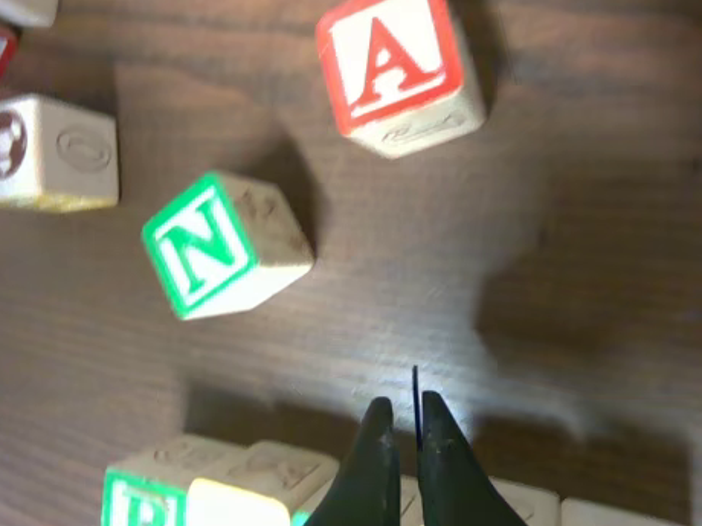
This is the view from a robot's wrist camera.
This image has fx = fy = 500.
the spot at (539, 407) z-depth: 12 centimeters
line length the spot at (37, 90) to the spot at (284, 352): 15 centimeters
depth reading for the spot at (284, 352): 16 centimeters
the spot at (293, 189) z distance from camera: 15 centimeters
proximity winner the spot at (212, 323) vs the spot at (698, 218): the spot at (698, 218)
